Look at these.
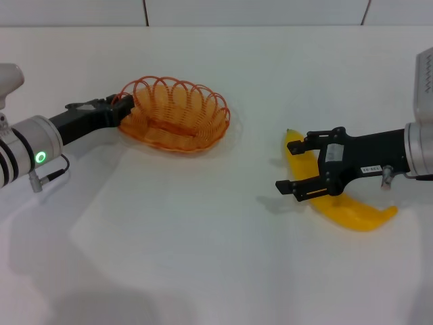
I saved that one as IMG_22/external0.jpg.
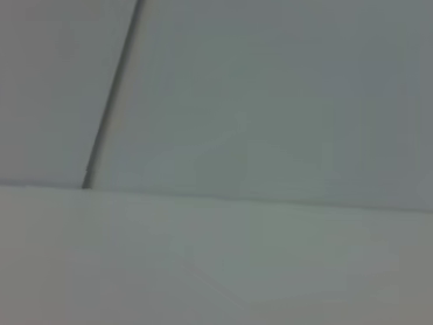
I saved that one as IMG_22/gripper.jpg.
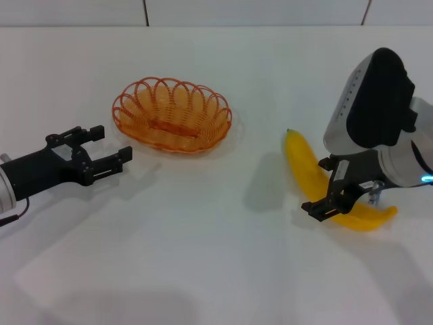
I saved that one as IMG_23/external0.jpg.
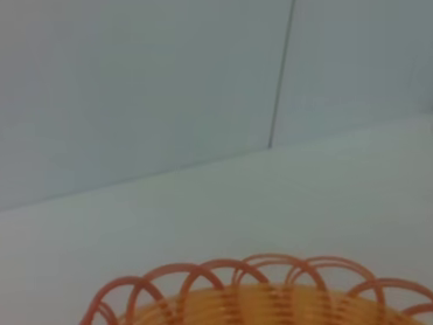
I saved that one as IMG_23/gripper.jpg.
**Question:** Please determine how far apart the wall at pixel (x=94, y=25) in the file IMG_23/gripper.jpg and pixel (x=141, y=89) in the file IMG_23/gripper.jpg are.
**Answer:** 0.071 m

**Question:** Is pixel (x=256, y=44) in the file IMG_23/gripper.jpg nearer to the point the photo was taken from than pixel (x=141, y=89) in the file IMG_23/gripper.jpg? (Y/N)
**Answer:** N

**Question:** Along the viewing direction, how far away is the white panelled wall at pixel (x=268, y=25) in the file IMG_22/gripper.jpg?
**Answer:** 0.374 m

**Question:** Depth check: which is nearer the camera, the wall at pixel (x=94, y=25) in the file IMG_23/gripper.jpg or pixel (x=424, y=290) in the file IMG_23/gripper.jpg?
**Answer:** pixel (x=424, y=290) in the file IMG_23/gripper.jpg

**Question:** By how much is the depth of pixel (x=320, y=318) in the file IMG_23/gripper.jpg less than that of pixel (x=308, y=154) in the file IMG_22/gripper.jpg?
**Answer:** 0.085 m

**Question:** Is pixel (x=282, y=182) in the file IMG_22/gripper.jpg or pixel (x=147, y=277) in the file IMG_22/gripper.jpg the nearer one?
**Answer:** pixel (x=147, y=277) in the file IMG_22/gripper.jpg

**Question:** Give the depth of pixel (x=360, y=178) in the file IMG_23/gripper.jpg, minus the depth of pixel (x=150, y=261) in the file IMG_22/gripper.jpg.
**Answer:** 0.307 m

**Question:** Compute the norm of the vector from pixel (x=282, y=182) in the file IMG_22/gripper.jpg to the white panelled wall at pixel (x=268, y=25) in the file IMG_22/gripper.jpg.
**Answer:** 0.107 m

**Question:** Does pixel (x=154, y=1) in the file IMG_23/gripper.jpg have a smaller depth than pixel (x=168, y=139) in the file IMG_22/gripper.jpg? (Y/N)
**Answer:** N

